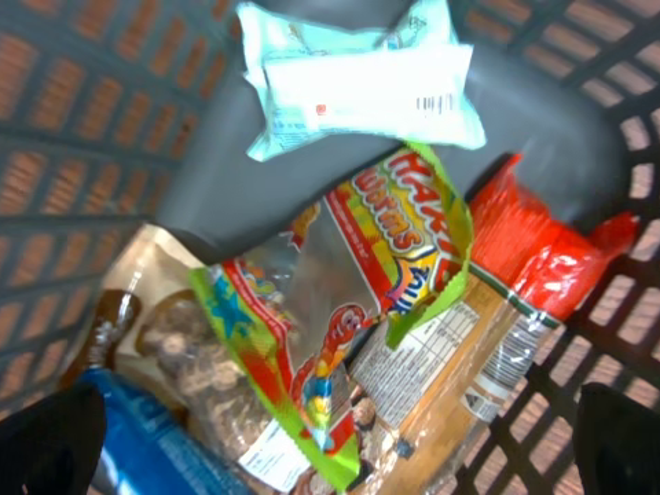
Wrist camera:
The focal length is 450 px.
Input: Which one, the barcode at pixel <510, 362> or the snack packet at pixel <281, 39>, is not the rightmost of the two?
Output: the snack packet
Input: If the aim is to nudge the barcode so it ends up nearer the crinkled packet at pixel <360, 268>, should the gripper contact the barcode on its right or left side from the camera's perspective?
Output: right
